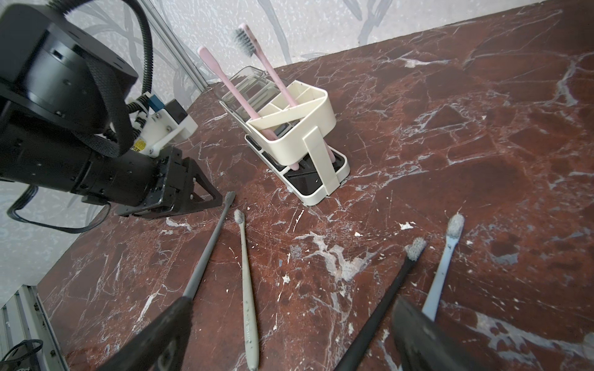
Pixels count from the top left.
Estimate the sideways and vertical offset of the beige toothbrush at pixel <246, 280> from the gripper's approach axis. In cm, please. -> 5.5 cm left and 12.2 cm down.
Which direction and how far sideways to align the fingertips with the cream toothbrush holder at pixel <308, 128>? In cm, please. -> 1.7 cm right.
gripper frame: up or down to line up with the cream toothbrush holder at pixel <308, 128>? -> Up.
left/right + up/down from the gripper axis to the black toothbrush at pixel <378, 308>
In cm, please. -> 7.9 cm right and 8.8 cm down.
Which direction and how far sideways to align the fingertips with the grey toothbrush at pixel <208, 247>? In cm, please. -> 12.3 cm left.
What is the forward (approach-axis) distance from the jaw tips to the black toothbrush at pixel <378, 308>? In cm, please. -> 6.1 cm.
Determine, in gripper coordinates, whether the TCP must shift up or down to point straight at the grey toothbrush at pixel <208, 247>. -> Down.
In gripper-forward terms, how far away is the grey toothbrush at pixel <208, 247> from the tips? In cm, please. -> 17.8 cm.
